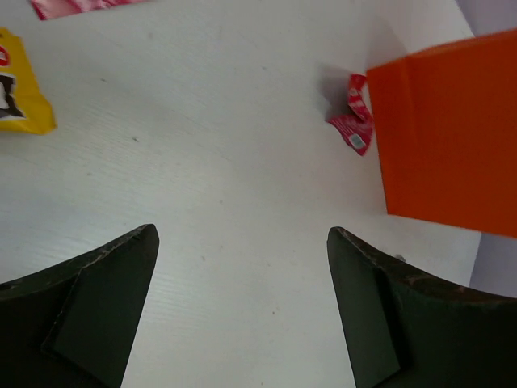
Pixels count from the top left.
fingertips—the chip bag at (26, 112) distance? Report lengths in m. Digits only.
=> 0.144
